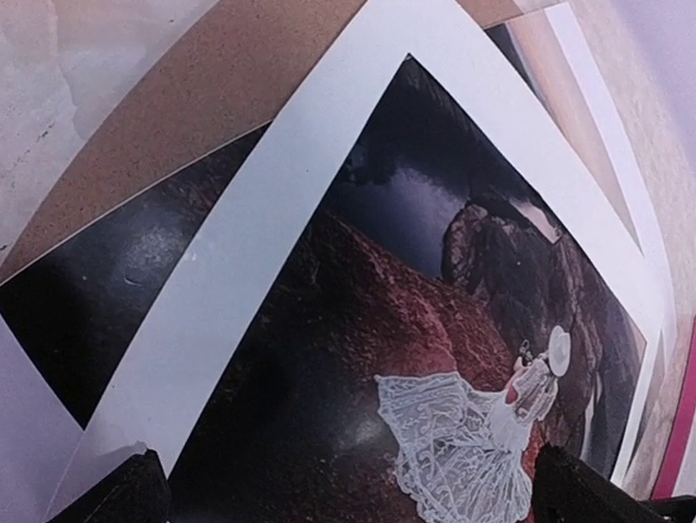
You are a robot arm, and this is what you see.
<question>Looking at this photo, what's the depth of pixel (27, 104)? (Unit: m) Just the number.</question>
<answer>0.095</answer>
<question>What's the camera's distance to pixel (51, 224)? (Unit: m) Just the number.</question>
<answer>0.097</answer>
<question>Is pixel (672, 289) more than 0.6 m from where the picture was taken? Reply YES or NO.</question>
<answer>NO.</answer>
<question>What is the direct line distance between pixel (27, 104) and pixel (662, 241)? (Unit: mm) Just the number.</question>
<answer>409</answer>
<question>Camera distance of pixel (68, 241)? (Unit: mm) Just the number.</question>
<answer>99</answer>
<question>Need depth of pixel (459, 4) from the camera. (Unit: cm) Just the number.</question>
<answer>19.0</answer>
